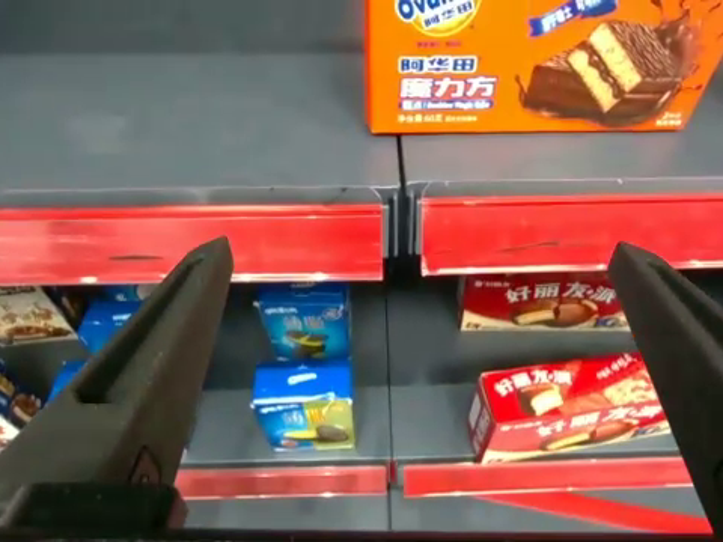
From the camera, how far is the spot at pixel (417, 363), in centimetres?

Estimated at 64.1 centimeters.

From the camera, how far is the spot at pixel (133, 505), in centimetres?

Estimated at 6.1 centimeters.

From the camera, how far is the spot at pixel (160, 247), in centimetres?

Estimated at 26.0 centimeters.

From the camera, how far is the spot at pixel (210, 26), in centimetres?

Estimated at 36.7 centimeters.

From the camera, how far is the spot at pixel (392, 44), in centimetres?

Estimated at 23.5 centimeters.

